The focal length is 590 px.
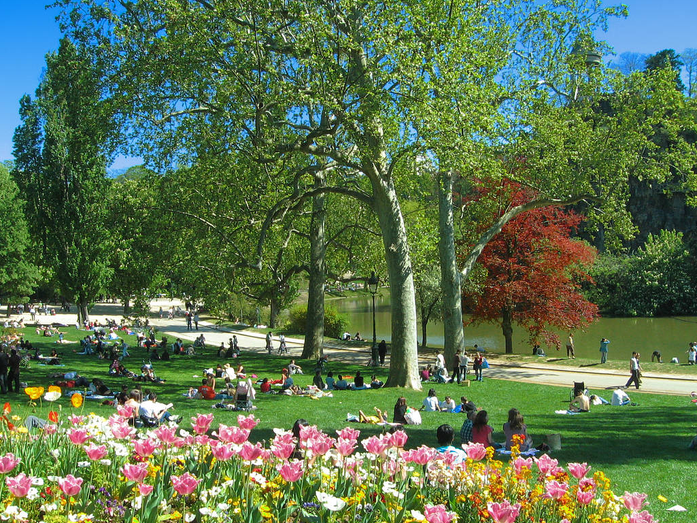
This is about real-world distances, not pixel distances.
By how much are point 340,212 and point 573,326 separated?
43.3 ft

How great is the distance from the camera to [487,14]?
2006 centimetres

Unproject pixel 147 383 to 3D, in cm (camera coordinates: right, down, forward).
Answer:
(-629, 382, 1870)

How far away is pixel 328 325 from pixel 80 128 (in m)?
27.1

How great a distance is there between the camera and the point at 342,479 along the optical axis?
5319 mm

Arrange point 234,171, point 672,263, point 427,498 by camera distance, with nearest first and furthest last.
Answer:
point 427,498, point 234,171, point 672,263

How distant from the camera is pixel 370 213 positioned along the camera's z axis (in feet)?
87.8

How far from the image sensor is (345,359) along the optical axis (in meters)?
28.5

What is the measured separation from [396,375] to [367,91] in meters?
8.51

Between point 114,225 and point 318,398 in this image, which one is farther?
point 114,225

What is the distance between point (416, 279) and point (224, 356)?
1162cm

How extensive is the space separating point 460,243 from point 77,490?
96.0 feet

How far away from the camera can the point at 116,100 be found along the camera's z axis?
1516cm

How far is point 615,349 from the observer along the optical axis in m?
35.1

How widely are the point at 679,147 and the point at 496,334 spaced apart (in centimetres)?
2668

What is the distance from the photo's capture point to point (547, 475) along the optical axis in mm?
5221

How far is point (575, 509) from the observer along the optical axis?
4.99m

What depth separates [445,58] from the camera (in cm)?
1557

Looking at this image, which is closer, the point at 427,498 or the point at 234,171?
the point at 427,498

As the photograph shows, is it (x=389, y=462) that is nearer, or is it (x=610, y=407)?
(x=389, y=462)

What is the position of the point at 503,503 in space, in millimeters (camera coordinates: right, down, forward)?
(1240, 1934, 4722)

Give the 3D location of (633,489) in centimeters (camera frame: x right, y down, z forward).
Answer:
(380, 304, 785)

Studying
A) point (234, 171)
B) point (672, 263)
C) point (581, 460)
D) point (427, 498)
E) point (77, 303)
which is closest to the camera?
point (427, 498)
